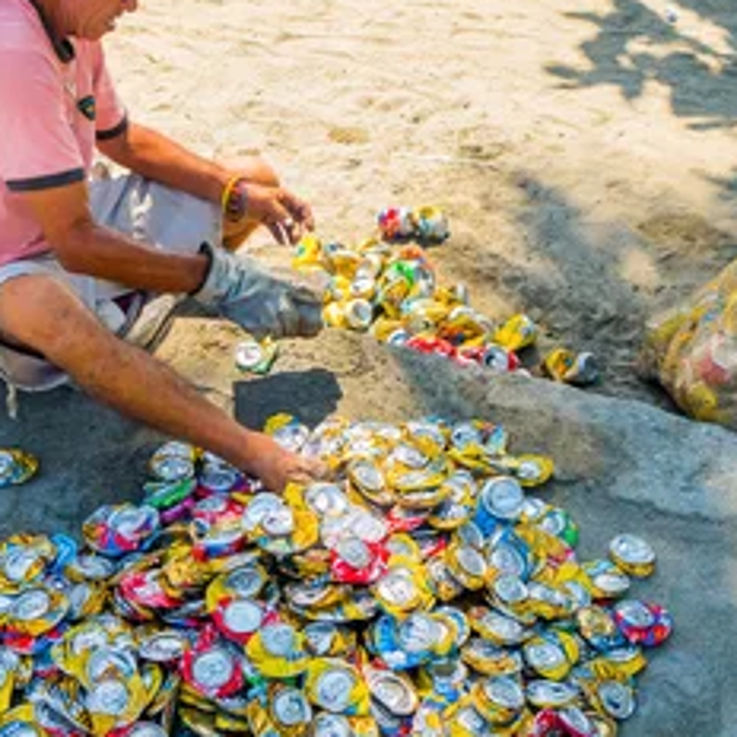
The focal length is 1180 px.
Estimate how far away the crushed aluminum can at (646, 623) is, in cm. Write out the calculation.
Opposite edges: (613, 619), (672, 619)
Physical size: about 13.3 cm
Apparent size = 672 - 613 = 59 px
Distance from the camera = focal length * physical size / apparent size = 1180 * 13.3 / 59 = 266.0 cm
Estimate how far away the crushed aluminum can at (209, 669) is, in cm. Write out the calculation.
Opposite edges: (179, 669), (243, 669)
Physical size: about 13.4 cm
Apparent size = 243 - 179 = 64 px
Distance from the camera = focal length * physical size / apparent size = 1180 * 13.4 / 64 = 247.1 cm
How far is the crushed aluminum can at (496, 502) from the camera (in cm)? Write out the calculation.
Opposite edges: (493, 476), (493, 535)
Physical size: about 14.3 cm
Apparent size = 535 - 476 = 59 px
Distance from the camera = focal length * physical size / apparent size = 1180 * 14.3 / 59 = 286.0 cm
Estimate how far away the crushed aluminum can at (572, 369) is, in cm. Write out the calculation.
Opposite edges: (542, 363), (601, 372)
Physical size: about 18.8 cm
Apparent size = sqrt((601 - 542)^2 + (372 - 363)^2) = 60 px
Distance from the camera = focal length * physical size / apparent size = 1180 * 18.8 / 60 = 369.7 cm
